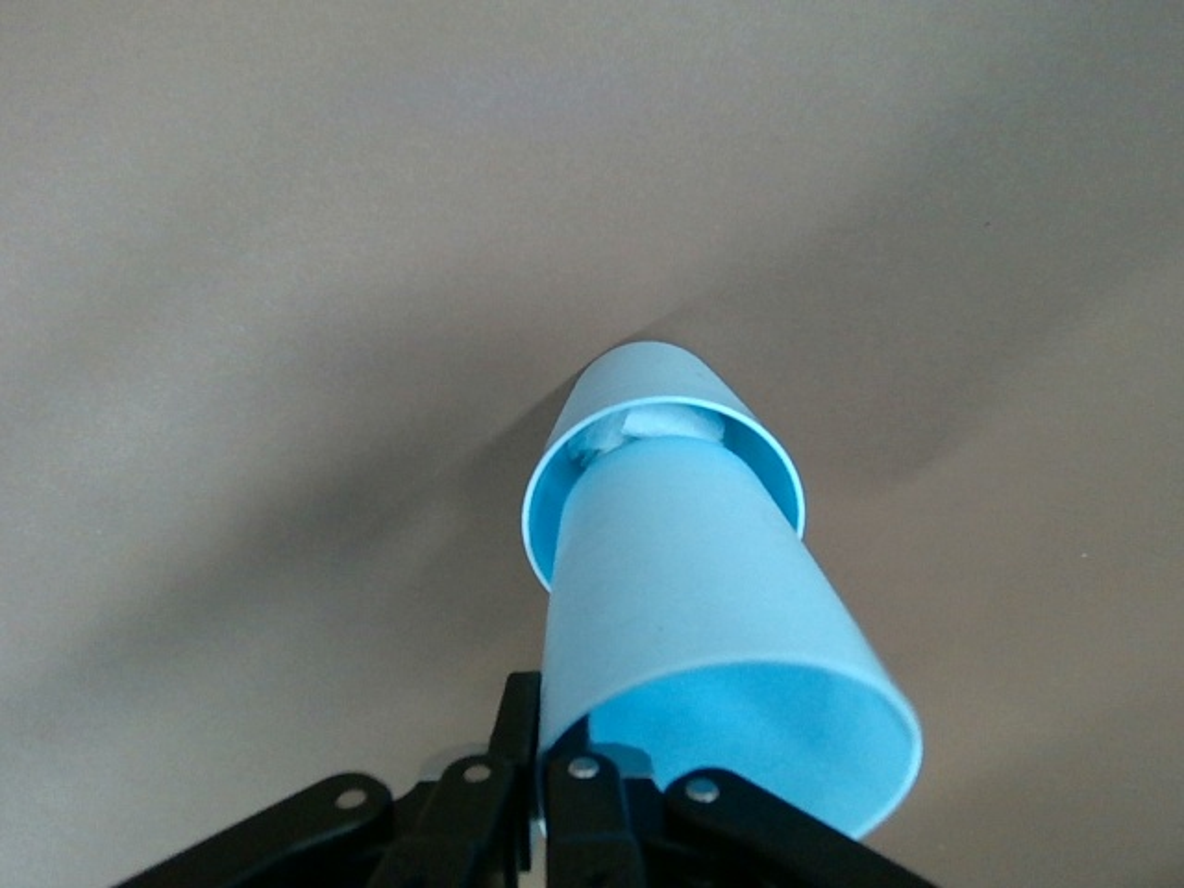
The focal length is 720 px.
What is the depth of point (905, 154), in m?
0.22
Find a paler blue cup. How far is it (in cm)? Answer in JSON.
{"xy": [705, 648], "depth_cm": 11.4}
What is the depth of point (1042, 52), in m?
0.21
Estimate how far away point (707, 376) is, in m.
0.21
